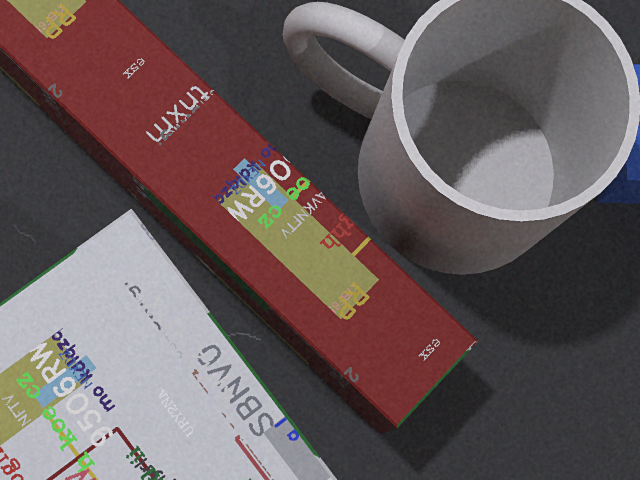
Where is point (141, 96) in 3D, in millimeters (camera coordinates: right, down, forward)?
(-55, -44, 423)

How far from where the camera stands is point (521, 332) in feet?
1.521

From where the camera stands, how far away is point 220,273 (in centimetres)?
44.4

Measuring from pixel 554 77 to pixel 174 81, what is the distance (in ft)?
0.394

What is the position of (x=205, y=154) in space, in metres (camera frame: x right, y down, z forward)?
(-0.035, -0.026, 0.421)

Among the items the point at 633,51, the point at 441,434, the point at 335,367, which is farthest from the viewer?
the point at 633,51

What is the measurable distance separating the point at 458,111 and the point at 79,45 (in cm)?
13.2

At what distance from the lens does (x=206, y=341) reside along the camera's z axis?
0.299 m

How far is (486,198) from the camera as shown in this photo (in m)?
0.467

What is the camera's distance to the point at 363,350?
414 millimetres

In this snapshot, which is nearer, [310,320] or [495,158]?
[310,320]

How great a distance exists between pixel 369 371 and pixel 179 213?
7.5 centimetres

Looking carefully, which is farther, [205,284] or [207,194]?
[205,284]

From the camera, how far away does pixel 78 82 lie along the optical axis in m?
0.423

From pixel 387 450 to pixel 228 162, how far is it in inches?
4.35

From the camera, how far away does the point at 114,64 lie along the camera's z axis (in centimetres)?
42.4

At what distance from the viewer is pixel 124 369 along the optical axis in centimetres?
29.6
